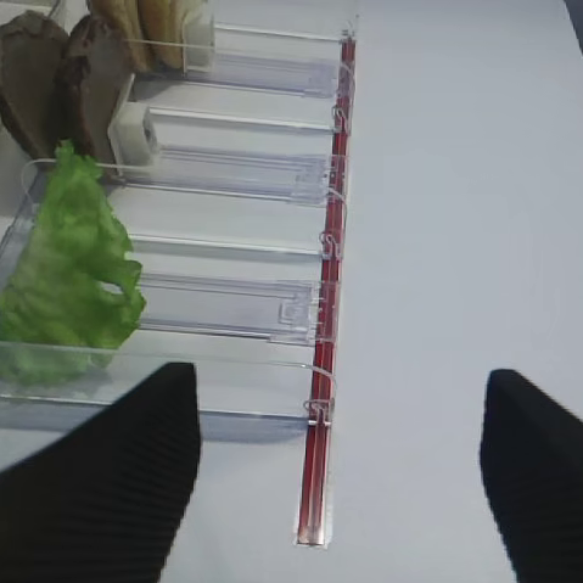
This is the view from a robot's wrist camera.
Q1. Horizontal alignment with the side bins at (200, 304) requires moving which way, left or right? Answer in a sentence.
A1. In the photo, the side bins at (200, 304) is found to the left of the gripper.

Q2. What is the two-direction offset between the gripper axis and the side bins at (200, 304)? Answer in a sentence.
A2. To center the side bins at (200, 304) on the tool axis, the gripper moves 3.2 inches to the left and 2.8 inches down.

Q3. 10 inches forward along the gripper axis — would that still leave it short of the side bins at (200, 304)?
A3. no

